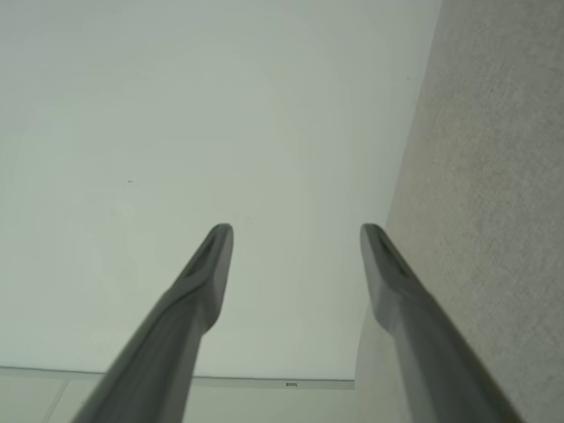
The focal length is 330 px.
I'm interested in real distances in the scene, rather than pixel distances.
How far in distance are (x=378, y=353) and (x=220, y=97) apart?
494 millimetres

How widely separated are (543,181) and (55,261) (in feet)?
3.214

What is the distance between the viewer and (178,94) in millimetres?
576

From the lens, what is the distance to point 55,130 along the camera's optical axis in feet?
2.034

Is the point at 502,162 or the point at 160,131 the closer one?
the point at 502,162

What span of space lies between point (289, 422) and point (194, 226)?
756 mm

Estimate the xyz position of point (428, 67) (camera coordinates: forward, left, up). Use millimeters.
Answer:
(329, -152, 150)

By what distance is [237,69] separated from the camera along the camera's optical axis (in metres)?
0.546

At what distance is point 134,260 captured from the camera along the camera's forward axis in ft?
2.653

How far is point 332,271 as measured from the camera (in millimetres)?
801

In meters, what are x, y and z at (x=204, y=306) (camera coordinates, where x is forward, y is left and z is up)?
(0.084, 0.020, -0.025)

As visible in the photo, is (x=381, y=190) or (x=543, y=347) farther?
(x=381, y=190)

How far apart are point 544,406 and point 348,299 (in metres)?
0.710

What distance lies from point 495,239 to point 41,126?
29.29 inches

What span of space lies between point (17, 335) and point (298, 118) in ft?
3.693

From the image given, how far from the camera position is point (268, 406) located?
107.4 centimetres

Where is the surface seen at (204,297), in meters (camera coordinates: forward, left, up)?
(0.084, 0.020, -0.022)

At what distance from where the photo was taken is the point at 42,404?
91.1 cm

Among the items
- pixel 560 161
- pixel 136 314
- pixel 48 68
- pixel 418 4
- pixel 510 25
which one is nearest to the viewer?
pixel 560 161

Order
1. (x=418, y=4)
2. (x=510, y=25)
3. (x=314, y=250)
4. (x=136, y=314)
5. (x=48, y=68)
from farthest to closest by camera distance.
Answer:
1. (x=136, y=314)
2. (x=314, y=250)
3. (x=48, y=68)
4. (x=418, y=4)
5. (x=510, y=25)

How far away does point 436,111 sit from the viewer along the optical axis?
0.993 ft

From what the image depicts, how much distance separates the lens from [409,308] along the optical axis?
0.075 metres

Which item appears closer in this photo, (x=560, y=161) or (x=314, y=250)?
(x=560, y=161)
